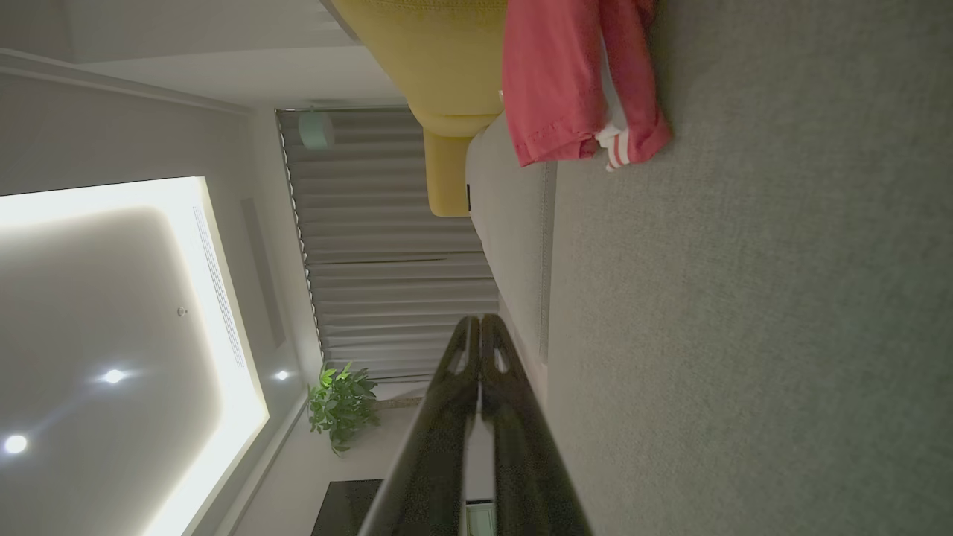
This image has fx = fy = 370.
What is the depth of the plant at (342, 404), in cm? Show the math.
Physical span ≈ 72.3 cm
Edges: (311, 430), (372, 381)
Span in the image = √((372 − 311)² + (430 − 381)²) = 78 px
Distance = focal length × physical span ÷ span in the image = 370 × 72.3 ÷ 78 = 343.0 cm
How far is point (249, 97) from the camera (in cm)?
279.6
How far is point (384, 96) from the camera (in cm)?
291.9
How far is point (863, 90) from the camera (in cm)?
9.5
